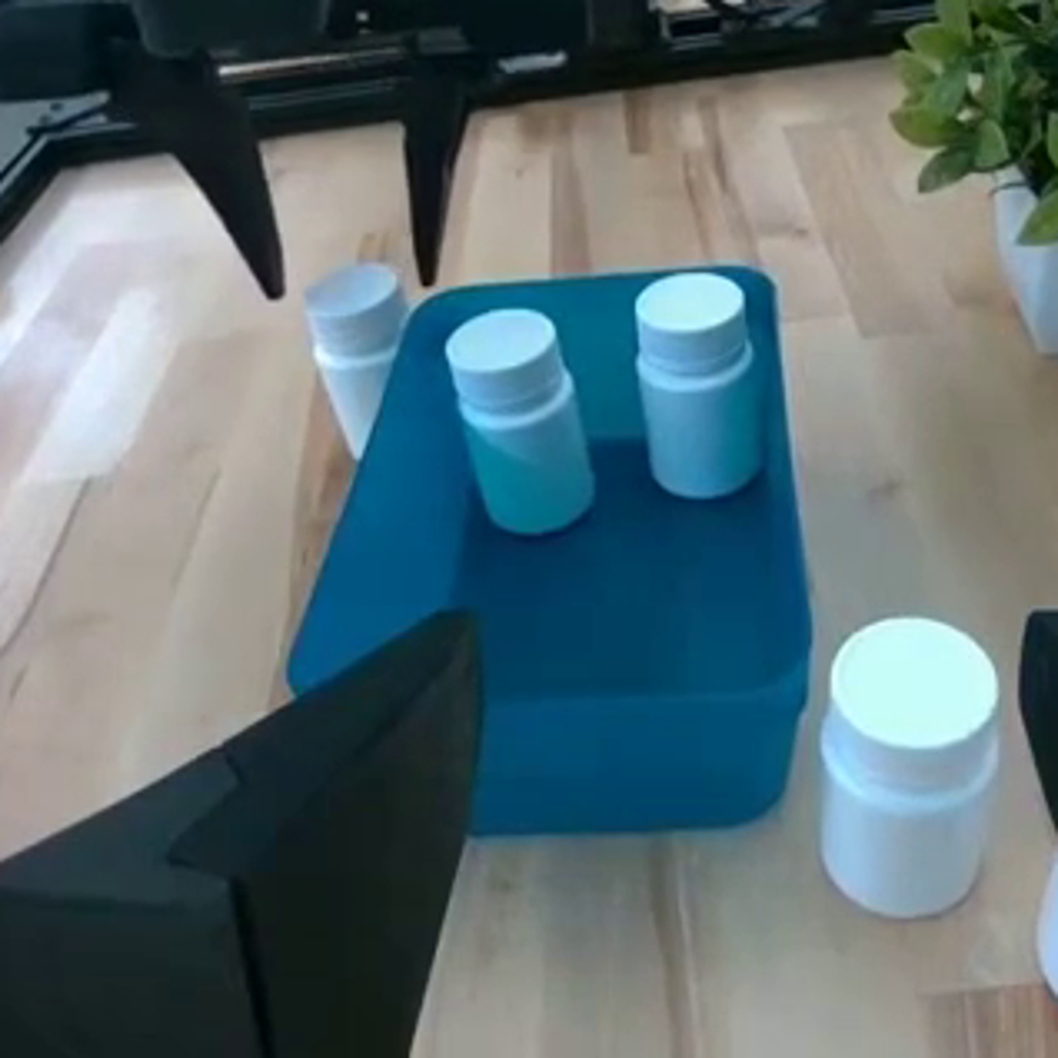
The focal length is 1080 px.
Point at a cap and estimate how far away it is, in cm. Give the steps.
Location: (690, 307)
Opposite edges: (637, 324), (743, 324)
Apparent span = 743 - 637 = 106 px
Real span: about 3.4 cm
Distance = focal length * real span / apparent span = 1080 * 3.4 / 106 = 34.6 cm
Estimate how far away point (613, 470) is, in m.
0.401
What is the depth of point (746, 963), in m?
0.262
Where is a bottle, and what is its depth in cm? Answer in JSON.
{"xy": [510, 377], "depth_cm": 33.7}
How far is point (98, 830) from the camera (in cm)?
6.4
